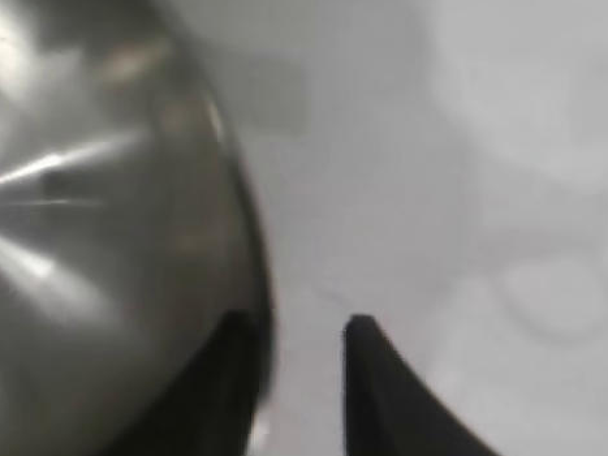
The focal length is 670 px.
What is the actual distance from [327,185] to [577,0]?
12.9cm

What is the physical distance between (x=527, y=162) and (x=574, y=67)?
44 millimetres

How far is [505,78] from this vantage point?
281 mm

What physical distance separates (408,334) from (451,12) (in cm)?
14.0

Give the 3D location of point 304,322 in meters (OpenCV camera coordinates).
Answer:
(0.000, 0.042, 0.301)

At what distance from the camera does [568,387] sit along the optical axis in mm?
304

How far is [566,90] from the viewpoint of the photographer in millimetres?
282

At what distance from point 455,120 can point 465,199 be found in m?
0.035

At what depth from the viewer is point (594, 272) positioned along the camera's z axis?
29.7cm

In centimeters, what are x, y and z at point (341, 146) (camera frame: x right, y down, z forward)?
(1.6, -3.6, 28.9)

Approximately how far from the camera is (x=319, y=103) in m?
0.286

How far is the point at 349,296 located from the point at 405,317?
1.12 inches

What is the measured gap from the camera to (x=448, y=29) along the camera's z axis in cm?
27.8

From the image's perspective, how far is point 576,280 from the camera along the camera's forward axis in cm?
29.7

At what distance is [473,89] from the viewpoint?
0.283 meters

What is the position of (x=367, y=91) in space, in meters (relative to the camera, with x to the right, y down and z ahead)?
(0.027, -0.059, 0.285)

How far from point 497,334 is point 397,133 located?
10.0 centimetres

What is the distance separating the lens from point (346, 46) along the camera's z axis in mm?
281
